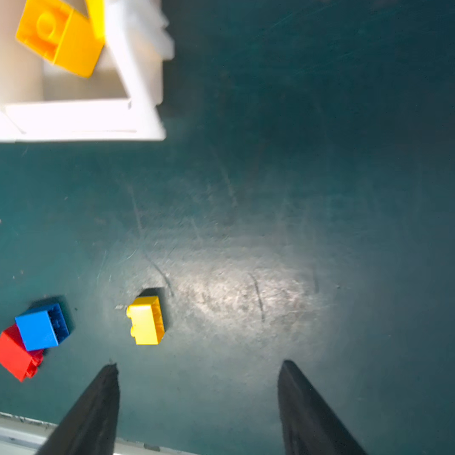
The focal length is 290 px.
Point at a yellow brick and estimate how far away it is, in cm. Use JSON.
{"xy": [146, 319], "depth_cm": 22.6}
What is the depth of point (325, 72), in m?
0.179
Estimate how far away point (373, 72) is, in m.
0.173
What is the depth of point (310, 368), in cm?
21.4
